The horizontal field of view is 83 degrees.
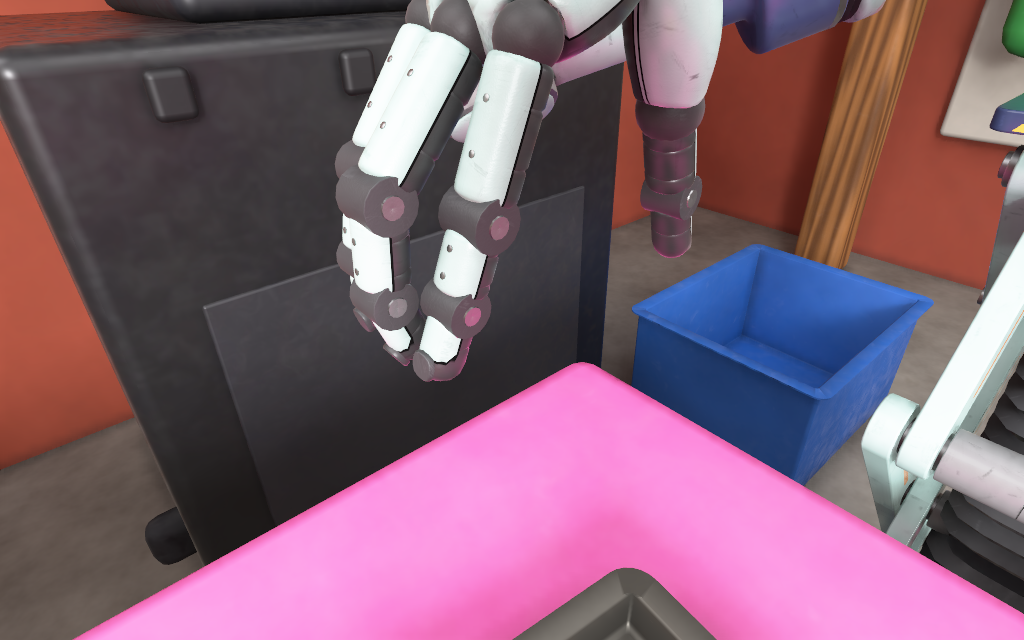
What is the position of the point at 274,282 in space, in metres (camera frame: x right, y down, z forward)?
(-0.349, -0.055, 0.855)

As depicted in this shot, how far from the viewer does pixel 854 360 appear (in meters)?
1.314

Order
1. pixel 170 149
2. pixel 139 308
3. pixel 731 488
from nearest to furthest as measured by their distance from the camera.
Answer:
pixel 731 488 < pixel 170 149 < pixel 139 308

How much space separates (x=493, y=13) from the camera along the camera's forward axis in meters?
0.138

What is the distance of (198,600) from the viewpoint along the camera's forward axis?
1.168 feet

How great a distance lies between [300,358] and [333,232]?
0.209m

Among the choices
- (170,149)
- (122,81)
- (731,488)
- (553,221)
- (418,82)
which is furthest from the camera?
(553,221)

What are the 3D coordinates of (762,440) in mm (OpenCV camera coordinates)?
(589, 283, 1368)

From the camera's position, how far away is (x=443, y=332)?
159 millimetres

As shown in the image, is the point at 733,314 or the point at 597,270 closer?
the point at 597,270

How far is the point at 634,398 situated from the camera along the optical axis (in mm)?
516

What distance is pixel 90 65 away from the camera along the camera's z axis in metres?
0.627

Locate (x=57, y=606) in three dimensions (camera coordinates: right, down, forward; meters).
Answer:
(-0.936, 0.590, 1.200)

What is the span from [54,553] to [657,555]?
1.508 m

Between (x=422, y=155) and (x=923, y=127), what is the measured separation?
2739 millimetres

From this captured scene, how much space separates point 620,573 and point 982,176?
2582 mm

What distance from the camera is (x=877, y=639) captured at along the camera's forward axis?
1.077 feet

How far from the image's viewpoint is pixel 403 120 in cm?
14.4

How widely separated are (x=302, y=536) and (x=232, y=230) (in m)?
0.530

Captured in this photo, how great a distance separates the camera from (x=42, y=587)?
1.238 meters

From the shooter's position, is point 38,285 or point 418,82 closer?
point 418,82

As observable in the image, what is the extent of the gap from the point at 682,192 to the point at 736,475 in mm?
298

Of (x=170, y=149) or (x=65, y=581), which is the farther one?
(x=65, y=581)
